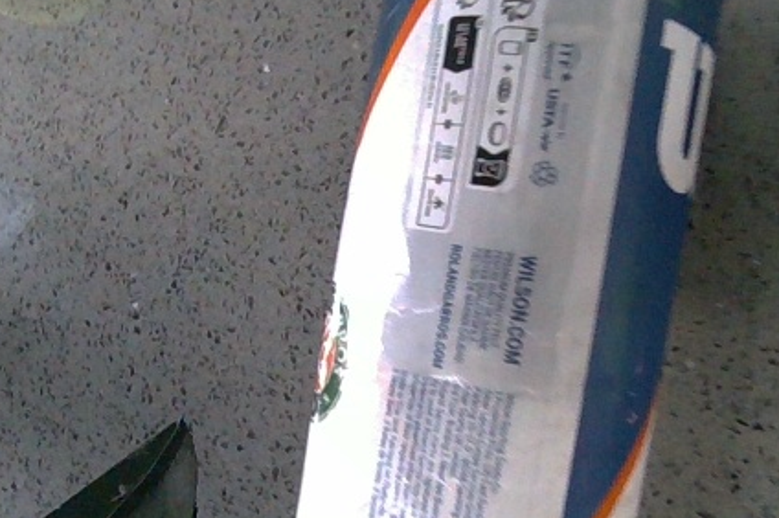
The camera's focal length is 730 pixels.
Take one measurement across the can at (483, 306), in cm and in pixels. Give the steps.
Physical size ≈ 6.7 cm
Edges: (334, 283), (666, 336)
Size in the image = √((666 − 334)² + (336 − 283)²) = 336 px
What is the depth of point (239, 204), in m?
0.235
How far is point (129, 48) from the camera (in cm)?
25.7
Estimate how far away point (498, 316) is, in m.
0.131
